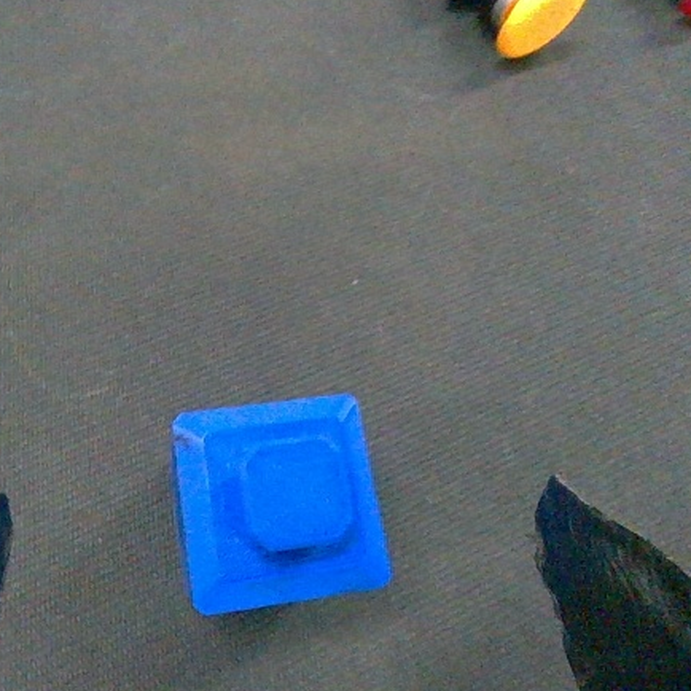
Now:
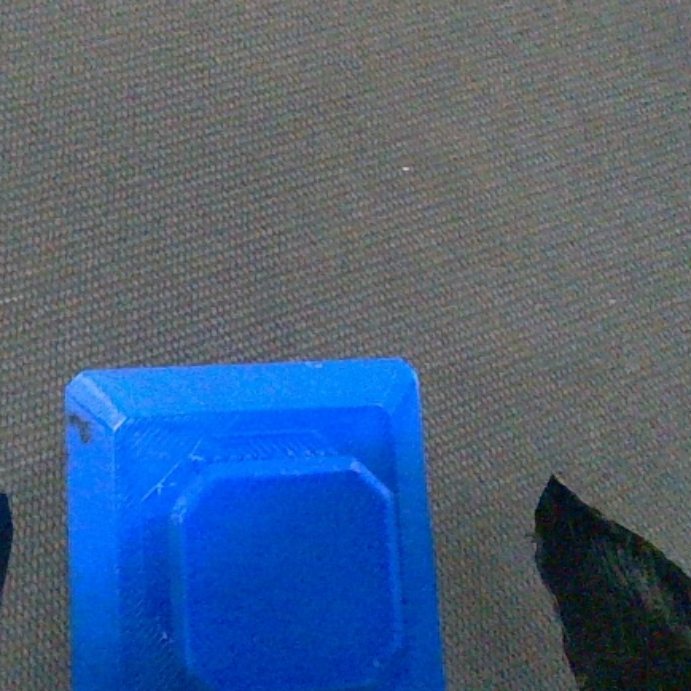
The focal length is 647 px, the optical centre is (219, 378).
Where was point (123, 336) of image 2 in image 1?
[177, 409]
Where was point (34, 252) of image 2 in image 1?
[112, 358]
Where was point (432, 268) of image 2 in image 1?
[381, 346]
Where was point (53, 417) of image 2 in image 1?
[140, 463]
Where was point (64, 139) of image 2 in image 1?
[125, 282]
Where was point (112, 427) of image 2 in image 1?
[201, 437]
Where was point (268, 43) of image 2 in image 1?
[254, 209]
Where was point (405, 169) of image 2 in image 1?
[355, 282]
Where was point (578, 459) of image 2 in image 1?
[501, 469]
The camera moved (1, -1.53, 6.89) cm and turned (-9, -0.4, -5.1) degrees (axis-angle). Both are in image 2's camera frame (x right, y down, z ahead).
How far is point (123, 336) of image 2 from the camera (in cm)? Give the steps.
Same point in image 1: (177, 409)
Lens distortion: small
Corrected for the turn = (177, 409) rotated by (9, 0.4, 5.1) degrees = (183, 304)
Disparity in x = 183 - 123 = 60 px
Pixels from centre = 183 - 219 = -36 px
Depth = (focal length · move right - pixels from centre · move ahead) / disparity = (647 · 1 - (-36) · 6.89) / 60 = (647 - (-248.04)) / 60 = 895.04 / 60 = 14.9 cm
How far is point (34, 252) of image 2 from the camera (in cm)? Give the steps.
Same point in image 1: (112, 358)
Lens distortion: small
Corrected for the turn = (112, 358) rotated by (9, 0.4, 5.1) degrees = (122, 246)
Disparity in x = 122 - 34 = 88 px
Pixels from centre = 122 - 219 = -97 px
Depth = (focal length · move right - pixels from centre · move ahead) / disparity = (647 · 1 - (-97) · 6.89) / 88 = (647 - (-668.33)) / 88 = 1315.33 / 88 = 14.9 cm
